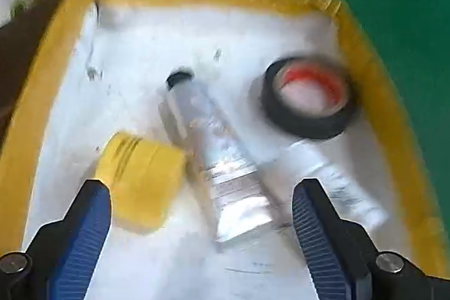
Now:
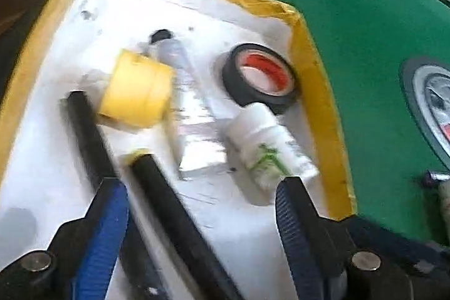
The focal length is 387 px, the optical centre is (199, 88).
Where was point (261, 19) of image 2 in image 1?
[298, 19]
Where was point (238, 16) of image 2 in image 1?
[271, 24]
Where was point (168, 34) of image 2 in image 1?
[185, 74]
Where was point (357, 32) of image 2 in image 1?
[412, 2]
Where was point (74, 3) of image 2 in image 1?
[71, 66]
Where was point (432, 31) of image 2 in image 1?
out of view
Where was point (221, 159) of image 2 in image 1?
[266, 217]
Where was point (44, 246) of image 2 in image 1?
out of view
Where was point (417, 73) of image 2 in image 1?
out of view
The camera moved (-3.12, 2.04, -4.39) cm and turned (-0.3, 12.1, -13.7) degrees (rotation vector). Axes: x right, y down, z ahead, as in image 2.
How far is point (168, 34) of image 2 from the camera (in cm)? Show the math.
In image 1: (185, 74)
Lens distortion: small
Corrected for the turn = (185, 74) rotated by (0.3, -12.1, 13.7) degrees = (106, 59)
Parallax in x = 106 - 168 = -62 px
Pixels from centre = 106 - 199 = -93 px
Depth = (focal length * move right - pixels from centre * move ahead) / parallax = (387 * (-3.12) - (-93) * (-4.39)) / (-62) = (-1207.44 - 408.27) / (-62) = -1615.71 / (-62) = 26.1 cm
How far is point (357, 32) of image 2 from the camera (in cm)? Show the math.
In image 1: (412, 2)
Lens distortion: too large to triangulate
Depth by eye: about 40.8 cm
